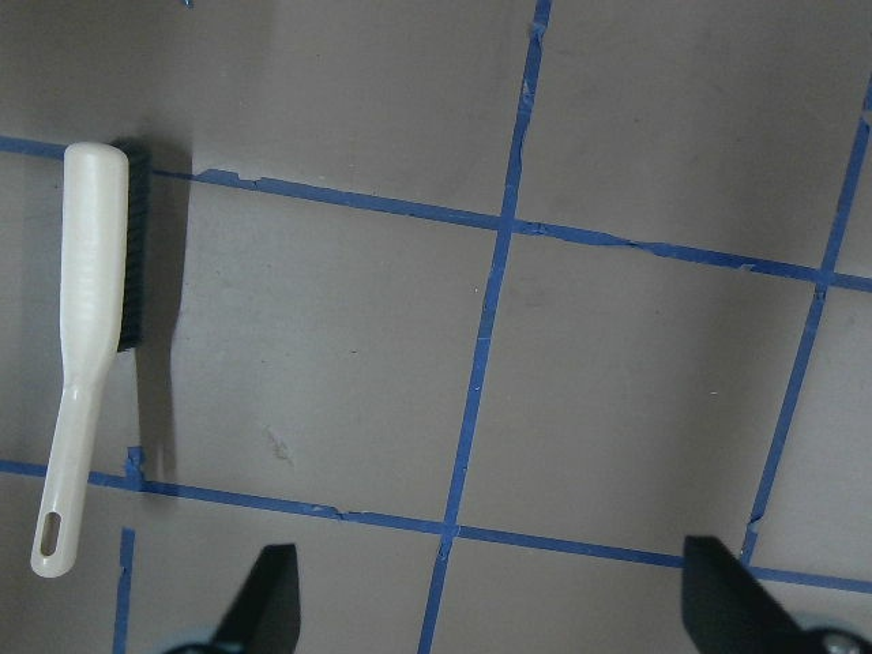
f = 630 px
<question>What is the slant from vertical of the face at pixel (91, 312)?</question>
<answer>87 degrees</answer>
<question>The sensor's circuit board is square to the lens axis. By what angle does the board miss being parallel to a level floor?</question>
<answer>12 degrees</answer>
